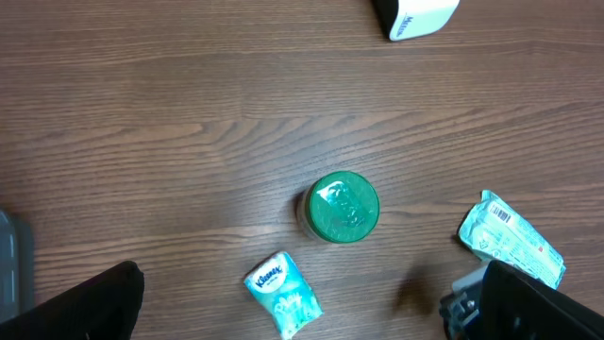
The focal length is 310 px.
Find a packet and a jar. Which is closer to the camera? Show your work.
Packet: pixel (500, 236), depth: about 35.5 cm
Jar: pixel (338, 206), depth: about 27.1 cm
Depths: 27.1 < 35.5
Answer: jar
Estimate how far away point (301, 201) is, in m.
0.321
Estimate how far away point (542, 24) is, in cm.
46.4
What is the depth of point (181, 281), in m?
0.319
